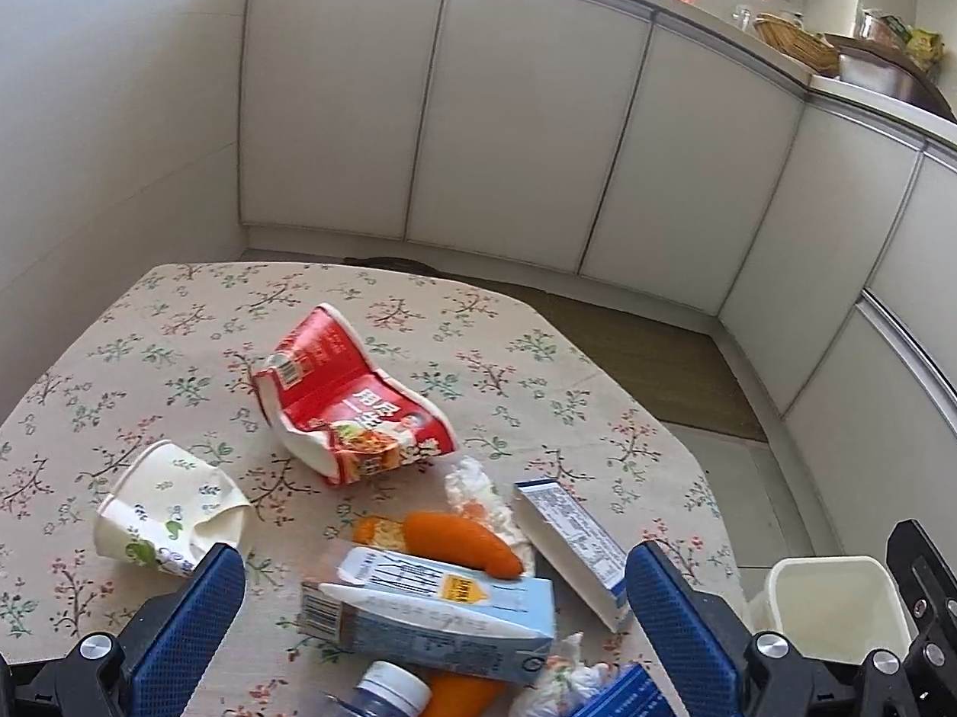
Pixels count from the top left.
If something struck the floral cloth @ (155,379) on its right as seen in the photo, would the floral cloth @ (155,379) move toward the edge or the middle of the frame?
the edge
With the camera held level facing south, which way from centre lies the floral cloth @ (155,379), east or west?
east
